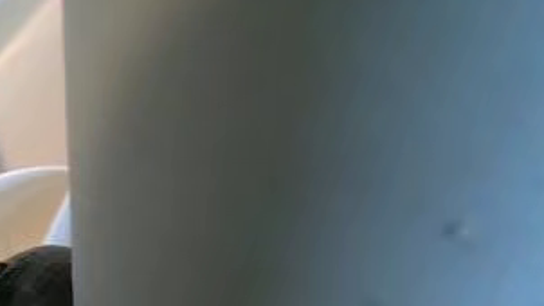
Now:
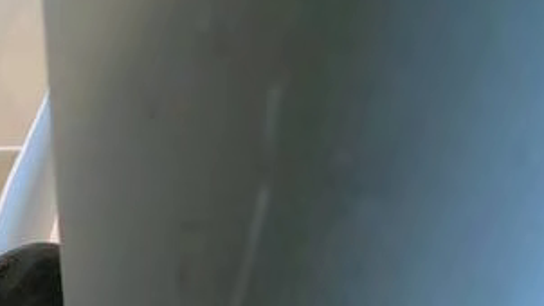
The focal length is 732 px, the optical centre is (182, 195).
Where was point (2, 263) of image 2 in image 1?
on the gripper
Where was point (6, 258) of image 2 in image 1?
on the gripper
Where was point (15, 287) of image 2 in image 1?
on the gripper
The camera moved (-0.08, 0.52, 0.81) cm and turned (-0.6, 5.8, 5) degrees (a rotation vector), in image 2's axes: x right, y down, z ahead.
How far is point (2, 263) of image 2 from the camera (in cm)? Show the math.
Same point in image 1: it moves with the camera, so can't triangulate
Depth ≈ 7.9 cm
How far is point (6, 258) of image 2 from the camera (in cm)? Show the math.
Same point in image 1: it moves with the camera, so can't triangulate
Depth ≈ 8.0 cm
